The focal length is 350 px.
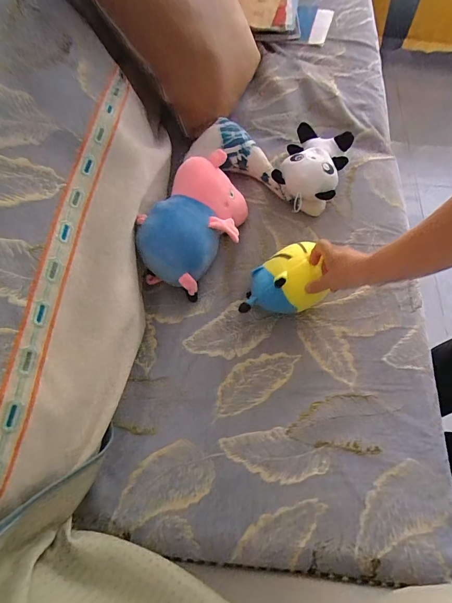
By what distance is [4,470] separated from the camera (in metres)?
0.382

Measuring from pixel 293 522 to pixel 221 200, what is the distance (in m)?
0.547

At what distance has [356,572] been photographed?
19.41 inches

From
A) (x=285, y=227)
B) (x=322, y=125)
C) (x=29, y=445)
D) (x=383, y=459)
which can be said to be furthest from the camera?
(x=322, y=125)

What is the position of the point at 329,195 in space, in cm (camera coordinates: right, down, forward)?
(20.6, -21.1, 68.7)

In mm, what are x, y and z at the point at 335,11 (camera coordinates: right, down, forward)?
(297, -790, 942)

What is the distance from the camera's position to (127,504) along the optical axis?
0.525 meters

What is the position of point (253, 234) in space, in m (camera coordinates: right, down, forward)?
(0.059, -0.141, 0.727)

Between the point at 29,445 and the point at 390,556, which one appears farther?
the point at 390,556

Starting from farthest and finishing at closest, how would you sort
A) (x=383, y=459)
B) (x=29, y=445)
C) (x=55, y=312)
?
(x=383, y=459), (x=55, y=312), (x=29, y=445)

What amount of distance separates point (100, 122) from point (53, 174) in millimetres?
127

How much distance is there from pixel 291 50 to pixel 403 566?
43.76 inches

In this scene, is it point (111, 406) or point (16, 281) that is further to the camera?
point (111, 406)

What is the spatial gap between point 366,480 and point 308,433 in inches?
4.26

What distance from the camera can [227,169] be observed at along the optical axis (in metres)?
0.753

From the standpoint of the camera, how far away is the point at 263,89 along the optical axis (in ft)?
2.819

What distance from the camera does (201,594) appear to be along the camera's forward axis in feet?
1.333

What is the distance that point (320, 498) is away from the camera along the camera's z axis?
1.717 ft

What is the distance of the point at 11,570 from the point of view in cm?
39.1

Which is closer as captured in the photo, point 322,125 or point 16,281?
point 16,281

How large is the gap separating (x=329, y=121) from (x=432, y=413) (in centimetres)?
68.5

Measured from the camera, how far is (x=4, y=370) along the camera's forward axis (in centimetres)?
39.9

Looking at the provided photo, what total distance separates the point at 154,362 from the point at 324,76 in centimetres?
82.1
